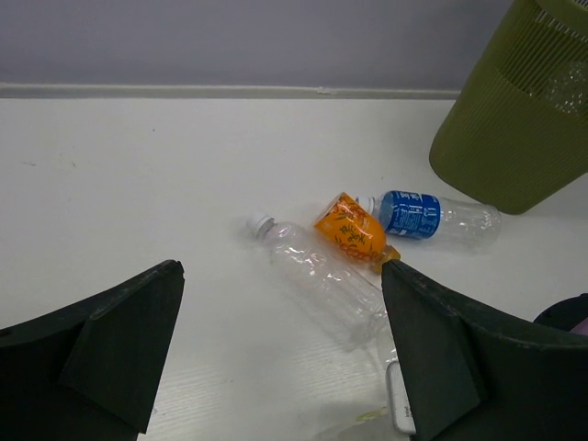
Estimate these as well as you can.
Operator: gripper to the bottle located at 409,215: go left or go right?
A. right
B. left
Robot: A. right
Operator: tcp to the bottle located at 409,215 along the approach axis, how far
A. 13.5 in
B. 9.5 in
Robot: B. 9.5 in
